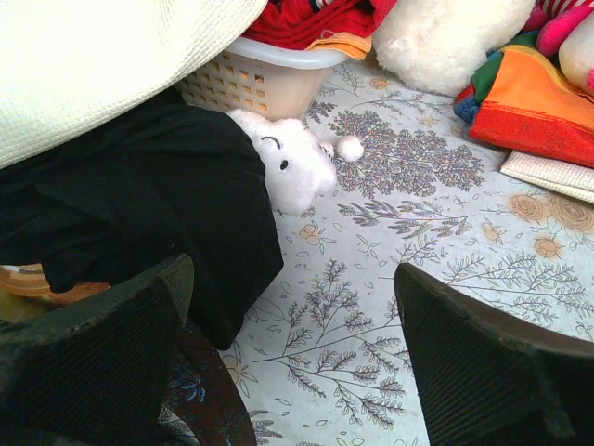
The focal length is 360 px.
Question: Would taping a card over the right half of the image leave the small white plush @ (432, 42) mostly uncovered?
[a] no [b] yes
Answer: a

Question: With pixel x growing to the right, is the gripper's x-coordinate smaller or larger than the small white plush @ (432, 42)'s in the camera image?
[a] larger [b] smaller
Answer: b

